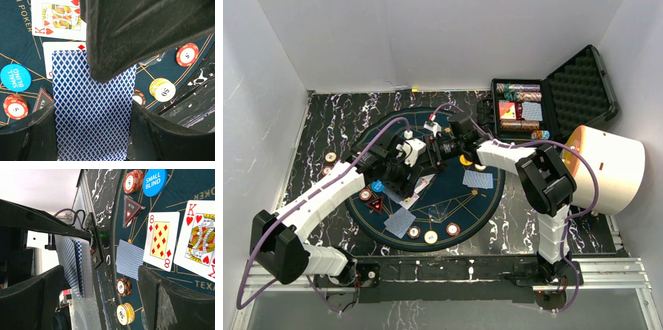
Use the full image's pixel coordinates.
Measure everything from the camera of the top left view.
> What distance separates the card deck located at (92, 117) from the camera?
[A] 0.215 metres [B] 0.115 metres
[B]
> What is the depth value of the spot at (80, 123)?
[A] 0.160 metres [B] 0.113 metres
[B]
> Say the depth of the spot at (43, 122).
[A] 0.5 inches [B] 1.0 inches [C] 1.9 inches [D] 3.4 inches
[D]
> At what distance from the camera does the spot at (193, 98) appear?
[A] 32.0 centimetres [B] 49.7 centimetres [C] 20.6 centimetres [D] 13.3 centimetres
[A]
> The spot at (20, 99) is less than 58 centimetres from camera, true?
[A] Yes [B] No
[A]
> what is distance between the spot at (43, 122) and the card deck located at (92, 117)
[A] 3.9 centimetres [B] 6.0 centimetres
[A]
